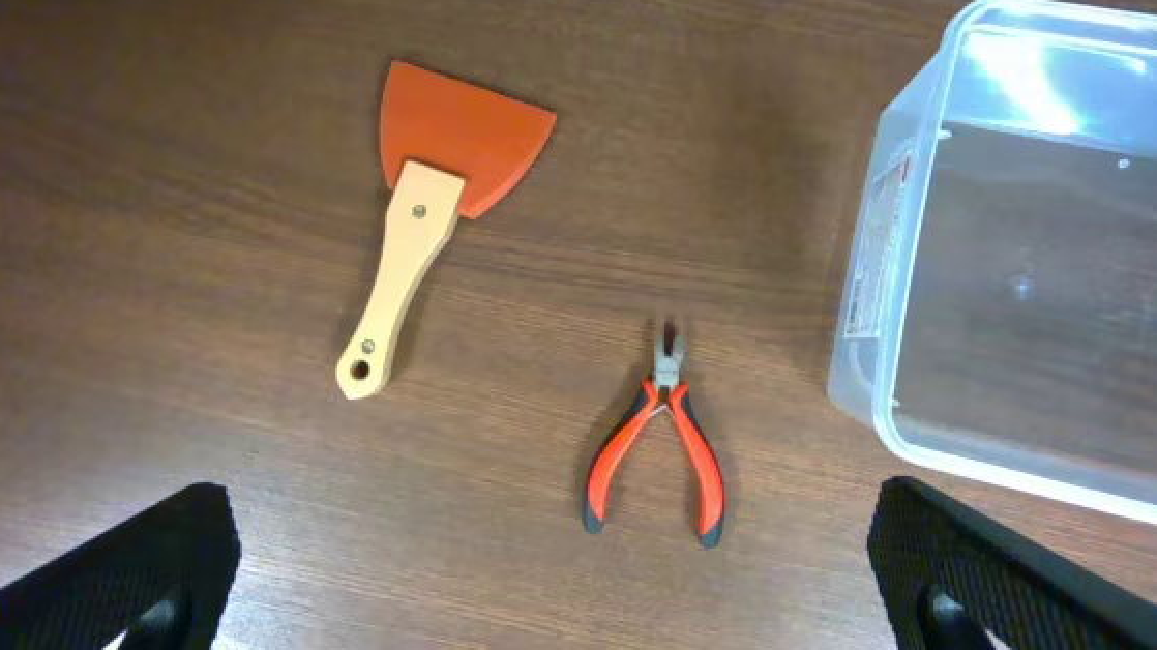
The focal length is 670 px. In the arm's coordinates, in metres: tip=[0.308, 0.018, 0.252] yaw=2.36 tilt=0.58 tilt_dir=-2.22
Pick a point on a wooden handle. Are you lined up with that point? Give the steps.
Wooden handle: pixel (425, 197)
Going straight down, the gripper lands at: (597, 399)
Offset right in the image ≈ -0.092 m
Offset up in the image ≈ 0.105 m
Image right, in the arm's axes = (cos(yaw), sin(yaw)) = (cos(2.36), sin(2.36)) = (-0.710, 0.704)
Image up, in the arm's axes = (-sin(yaw), cos(yaw)) = (-0.704, -0.710)
Move = offset right * image right + offset up * image up = -0.092 * (-0.710, 0.704) + 0.105 * (-0.704, -0.710) = (-0.009, -0.139) m
Goal = tip + move = (0.308, 0.018) + (-0.009, -0.139) = (0.299, -0.121) m
Distance to move = sqrt((-0.009)^2 + (-0.139)^2) = 0.139 m
Lined up (within 0.02 m)? 0.139 >= 0.02, so no
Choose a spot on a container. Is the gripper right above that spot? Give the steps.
Container: pixel (1027, 342)
Going straight down, the gripper lands at: (597, 399)
Offset right in the image ≈ 0.221 m
Offset up in the image ≈ 0.032 m
Image right, in the arm's axes = (cos(yaw), sin(yaw)) = (cos(2.36), sin(2.36)) = (-0.710, 0.704)
Image up, in the arm's axes = (-sin(yaw), cos(yaw)) = (-0.704, -0.710)
Move = offset right * image right + offset up * image up = 0.221 * (-0.710, 0.704) + 0.032 * (-0.704, -0.710) = (-0.179, 0.133) m
Goal = tip + move = (0.308, 0.018) + (-0.179, 0.133) = (0.129, 0.151) m
Distance to move = sqrt((-0.179)^2 + 0.133^2) = 0.223 m
Lined up (within 0.02 m)? 0.223 >= 0.02, so no
